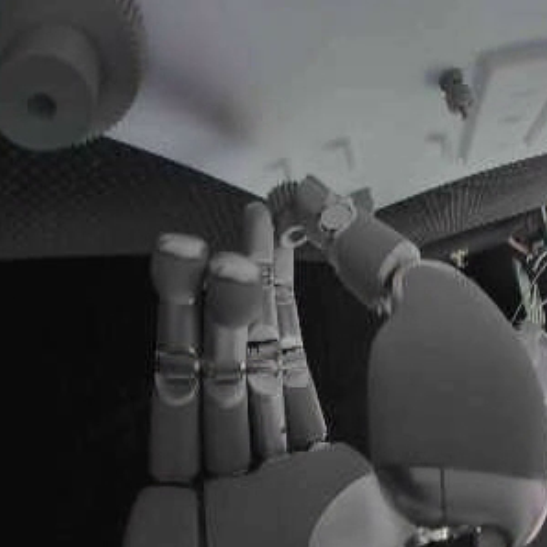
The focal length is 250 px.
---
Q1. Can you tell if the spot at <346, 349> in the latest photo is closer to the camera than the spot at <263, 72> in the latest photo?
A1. no

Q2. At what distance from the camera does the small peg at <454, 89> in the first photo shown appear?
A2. 0.091 m

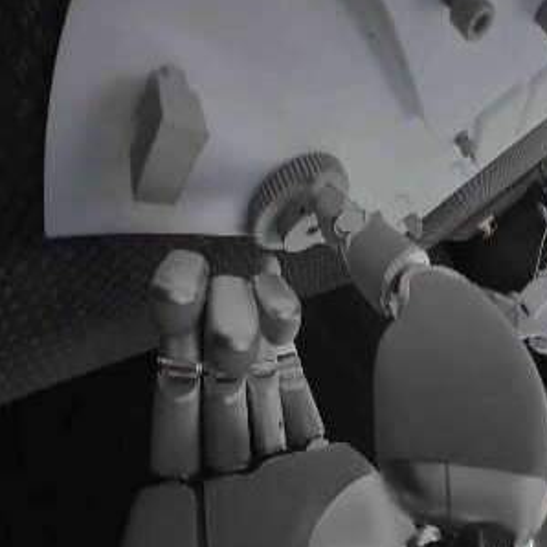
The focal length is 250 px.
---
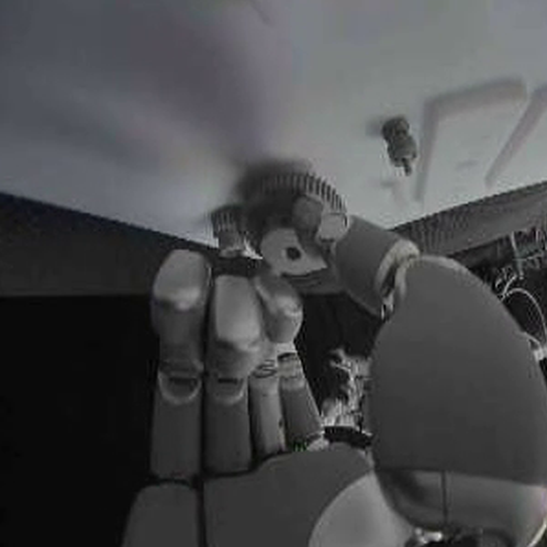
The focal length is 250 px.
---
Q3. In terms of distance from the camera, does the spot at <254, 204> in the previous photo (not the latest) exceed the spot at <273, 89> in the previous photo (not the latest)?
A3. yes

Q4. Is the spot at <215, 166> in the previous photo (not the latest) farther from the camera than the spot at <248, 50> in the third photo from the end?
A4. yes

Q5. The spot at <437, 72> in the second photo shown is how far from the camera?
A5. 0.093 m

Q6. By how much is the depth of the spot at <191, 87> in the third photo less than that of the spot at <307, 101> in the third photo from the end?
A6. 0.039 m

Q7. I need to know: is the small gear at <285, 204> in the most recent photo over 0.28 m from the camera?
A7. no

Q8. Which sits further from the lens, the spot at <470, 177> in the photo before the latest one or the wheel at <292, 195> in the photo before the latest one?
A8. the spot at <470, 177> in the photo before the latest one

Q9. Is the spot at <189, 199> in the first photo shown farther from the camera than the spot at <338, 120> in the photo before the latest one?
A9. yes

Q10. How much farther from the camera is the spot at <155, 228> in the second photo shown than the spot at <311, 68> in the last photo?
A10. 0.037 m

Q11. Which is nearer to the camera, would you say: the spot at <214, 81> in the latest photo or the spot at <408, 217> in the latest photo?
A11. the spot at <214, 81> in the latest photo

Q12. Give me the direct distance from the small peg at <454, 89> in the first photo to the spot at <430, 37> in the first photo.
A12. 0.030 m

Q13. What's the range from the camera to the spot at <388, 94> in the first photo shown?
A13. 0.109 m

